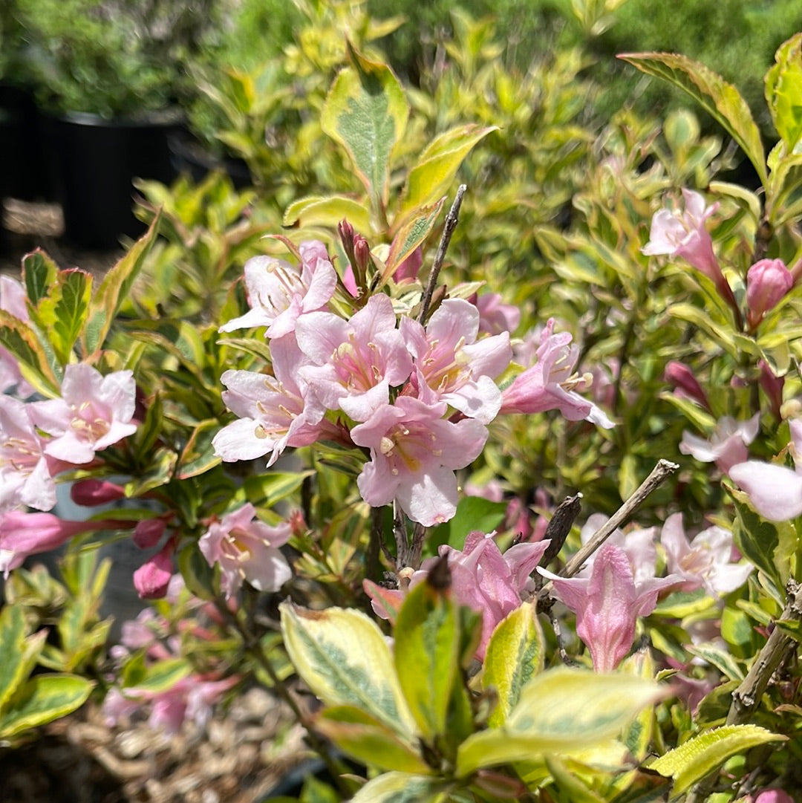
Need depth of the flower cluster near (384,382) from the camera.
About 28.7 cm
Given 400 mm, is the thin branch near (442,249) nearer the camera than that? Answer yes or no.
Yes
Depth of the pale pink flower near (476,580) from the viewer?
About 28.9 cm
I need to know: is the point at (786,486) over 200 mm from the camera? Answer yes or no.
Yes
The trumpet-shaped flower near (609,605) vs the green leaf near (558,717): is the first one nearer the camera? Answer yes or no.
No
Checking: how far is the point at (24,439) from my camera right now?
About 34.7 cm
